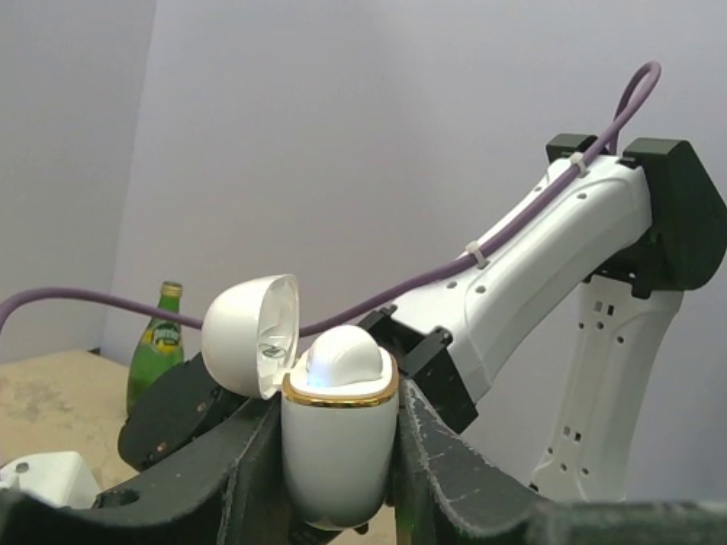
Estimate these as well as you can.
nearest pick (the spot at pixel (x=501, y=431), the open case @ (x=335, y=442)) ... The open case @ (x=335, y=442).
the spot at pixel (x=151, y=58) range from camera ... 941mm.
camera depth of the spot at pixel (x=407, y=400) ... 123mm.
camera range to the spot at pixel (x=128, y=151) ... 950mm.
the spot at pixel (x=48, y=77) depth from viewpoint ... 783mm.
